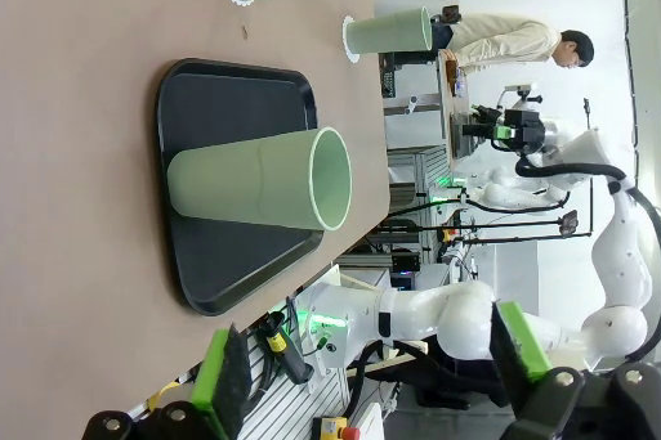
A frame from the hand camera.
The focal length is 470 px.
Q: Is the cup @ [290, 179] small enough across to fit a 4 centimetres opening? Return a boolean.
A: False
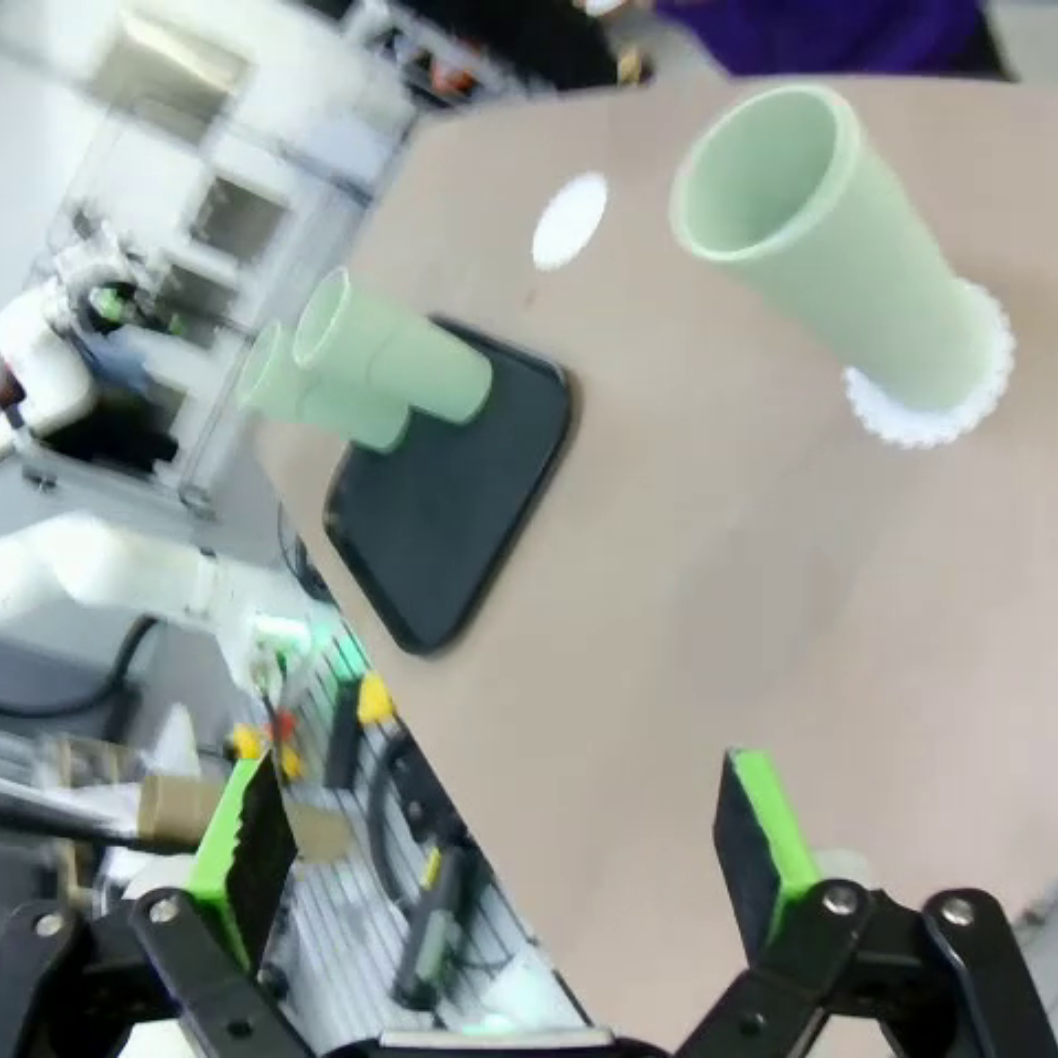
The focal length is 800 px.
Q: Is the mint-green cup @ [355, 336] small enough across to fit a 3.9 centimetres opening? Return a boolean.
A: False
